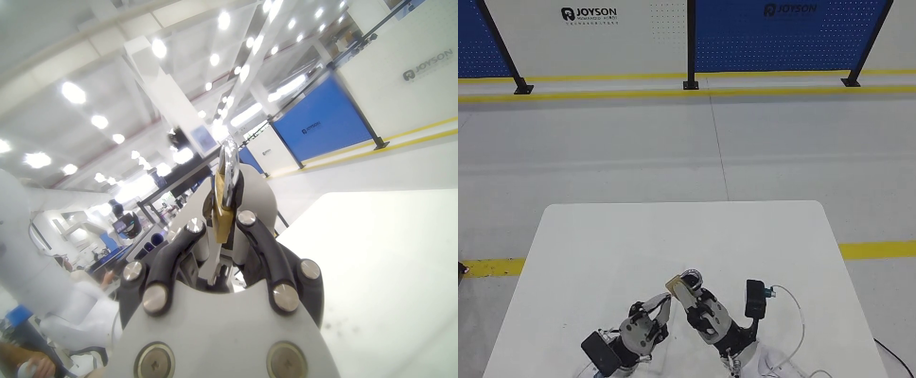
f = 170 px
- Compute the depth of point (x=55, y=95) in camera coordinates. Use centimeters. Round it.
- 218 centimetres
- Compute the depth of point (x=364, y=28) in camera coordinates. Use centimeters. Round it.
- 327 centimetres
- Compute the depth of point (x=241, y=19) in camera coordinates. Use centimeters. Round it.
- 281 centimetres
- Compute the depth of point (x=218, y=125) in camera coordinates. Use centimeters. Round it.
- 529 centimetres
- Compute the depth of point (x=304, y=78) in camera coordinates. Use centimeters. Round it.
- 498 centimetres
